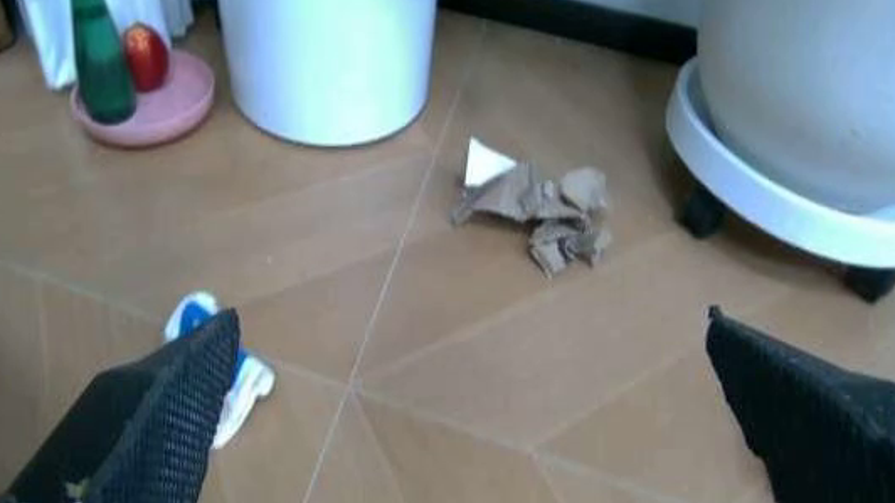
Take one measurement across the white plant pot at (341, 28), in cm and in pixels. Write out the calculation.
Physical size ≈ 32.4 cm
Opposite edges: (222, 28), (433, 28)
Apparent size = 433 - 222 = 211 px
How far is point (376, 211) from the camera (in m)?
0.77
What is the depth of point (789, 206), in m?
0.68
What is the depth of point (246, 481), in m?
0.52
